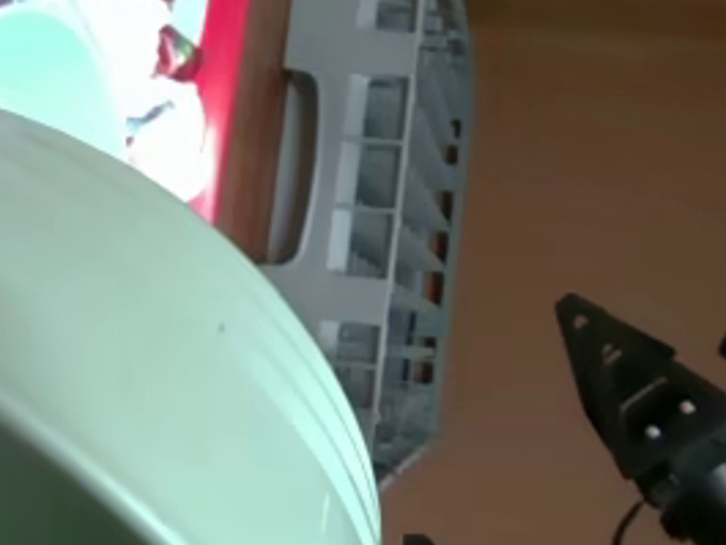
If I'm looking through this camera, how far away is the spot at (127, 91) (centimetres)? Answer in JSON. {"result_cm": 36.5}
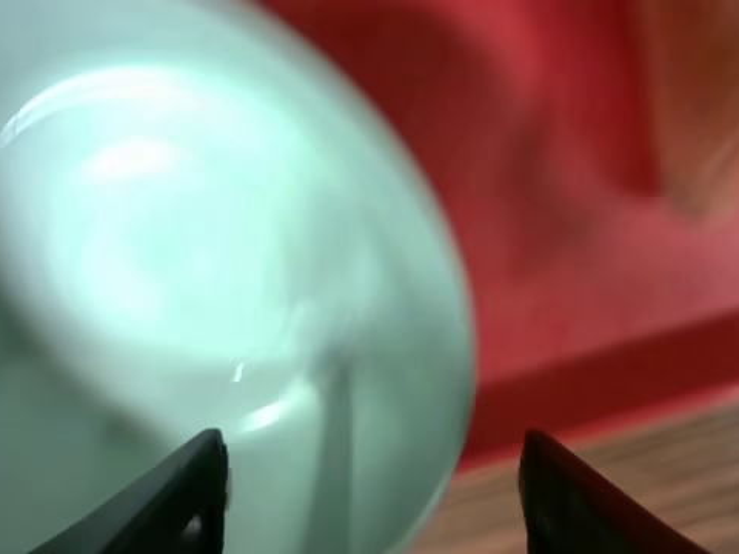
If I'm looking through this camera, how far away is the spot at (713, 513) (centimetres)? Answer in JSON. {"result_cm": 15.7}
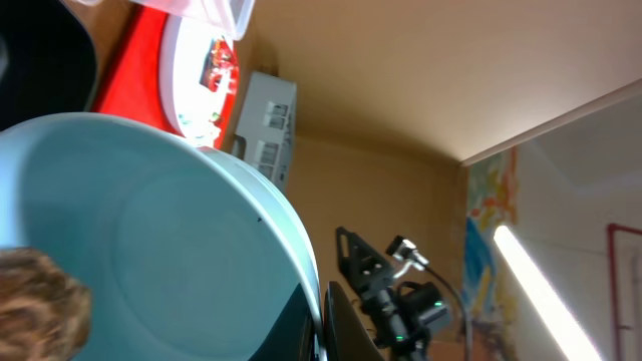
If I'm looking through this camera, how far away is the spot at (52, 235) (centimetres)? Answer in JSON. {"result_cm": 11.7}
